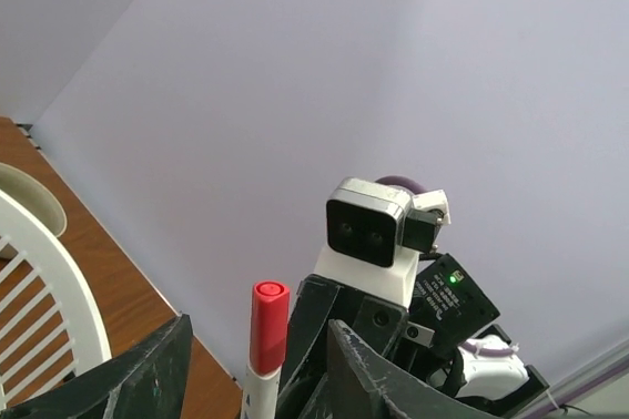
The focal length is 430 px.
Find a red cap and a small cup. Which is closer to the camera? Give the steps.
Red cap: pixel (270, 296), depth ≈ 14.0 cm
Small cup: pixel (13, 181), depth ≈ 62.2 cm
Compare the depths: 14.0 < 62.2
Closer to the camera: red cap
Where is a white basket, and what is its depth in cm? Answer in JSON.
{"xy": [31, 330], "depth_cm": 42.7}
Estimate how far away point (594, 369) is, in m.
0.710
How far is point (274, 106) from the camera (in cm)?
77.5
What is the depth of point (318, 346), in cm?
22.5
